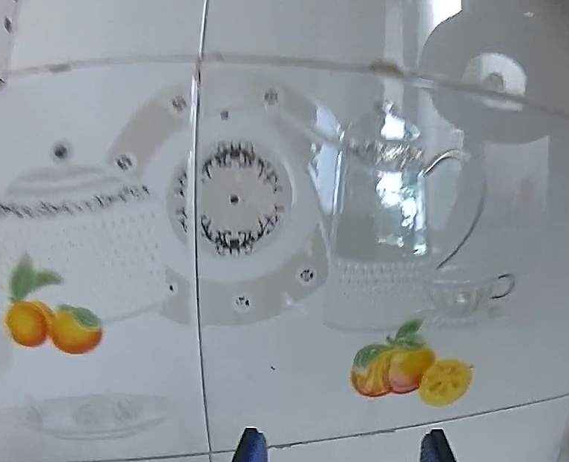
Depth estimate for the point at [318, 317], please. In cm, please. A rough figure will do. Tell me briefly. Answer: It's about 29 cm away.
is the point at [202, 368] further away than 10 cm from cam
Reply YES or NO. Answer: YES
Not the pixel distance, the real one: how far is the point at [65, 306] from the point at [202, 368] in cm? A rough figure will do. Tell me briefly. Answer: They're about 9 cm apart.
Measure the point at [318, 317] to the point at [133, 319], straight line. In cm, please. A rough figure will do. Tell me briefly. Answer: Straight line: 12 cm.
